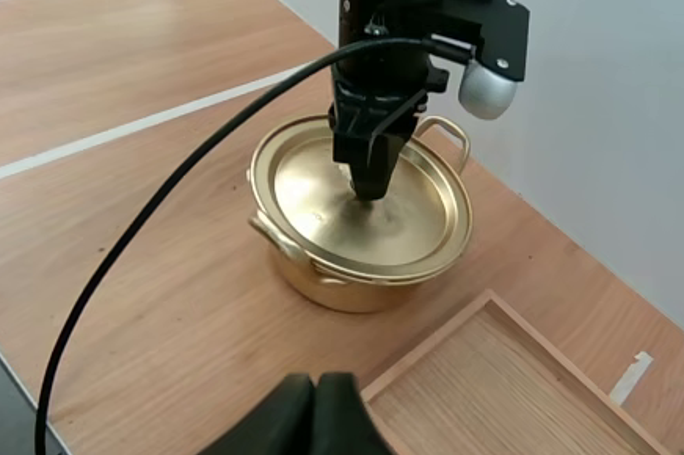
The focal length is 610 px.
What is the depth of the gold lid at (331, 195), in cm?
45.0
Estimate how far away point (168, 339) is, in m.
0.413
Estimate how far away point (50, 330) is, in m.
0.393
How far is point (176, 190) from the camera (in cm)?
50.1
